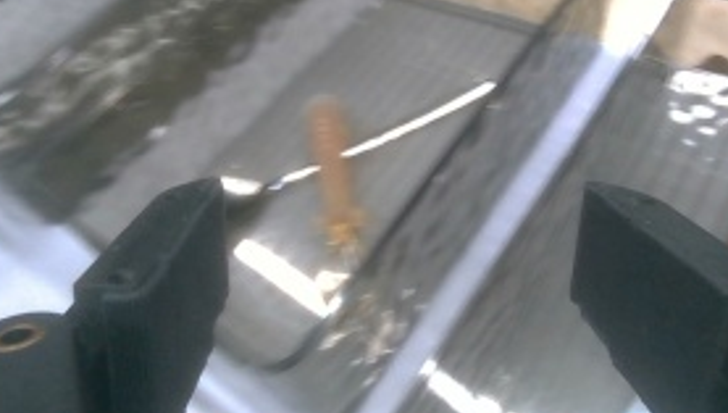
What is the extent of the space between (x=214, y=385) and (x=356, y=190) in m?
0.113

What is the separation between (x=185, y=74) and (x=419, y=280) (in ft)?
0.520

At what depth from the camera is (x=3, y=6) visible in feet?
1.244

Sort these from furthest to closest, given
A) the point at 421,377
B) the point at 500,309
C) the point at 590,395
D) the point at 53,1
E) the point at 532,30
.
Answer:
the point at 53,1, the point at 532,30, the point at 590,395, the point at 500,309, the point at 421,377

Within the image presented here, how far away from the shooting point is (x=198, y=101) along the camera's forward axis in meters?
0.295

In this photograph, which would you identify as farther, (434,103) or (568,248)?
(434,103)

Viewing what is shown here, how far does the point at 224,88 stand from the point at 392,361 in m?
0.168

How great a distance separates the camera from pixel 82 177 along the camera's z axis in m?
0.308

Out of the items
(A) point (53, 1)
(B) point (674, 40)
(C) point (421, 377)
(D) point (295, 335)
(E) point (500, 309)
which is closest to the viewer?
(C) point (421, 377)

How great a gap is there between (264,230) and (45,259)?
0.402ft

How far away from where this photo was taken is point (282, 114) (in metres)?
0.332

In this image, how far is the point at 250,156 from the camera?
12.46 inches

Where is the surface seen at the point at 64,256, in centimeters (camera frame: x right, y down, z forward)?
(-16.0, 2.7, 30.1)

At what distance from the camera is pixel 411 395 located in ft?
0.507

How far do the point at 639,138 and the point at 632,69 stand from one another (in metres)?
0.071

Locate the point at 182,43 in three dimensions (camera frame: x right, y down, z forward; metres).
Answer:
(-0.108, -0.097, 0.333)

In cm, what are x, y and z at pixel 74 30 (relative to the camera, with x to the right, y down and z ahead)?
(-22.3, -13.6, 42.6)

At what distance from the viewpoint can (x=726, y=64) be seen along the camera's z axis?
0.941ft

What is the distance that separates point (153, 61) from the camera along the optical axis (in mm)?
322

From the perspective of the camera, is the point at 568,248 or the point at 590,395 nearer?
the point at 590,395

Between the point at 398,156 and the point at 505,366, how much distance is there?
120 millimetres

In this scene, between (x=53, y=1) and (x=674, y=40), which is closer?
(x=674, y=40)

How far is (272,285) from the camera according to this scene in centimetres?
26.8
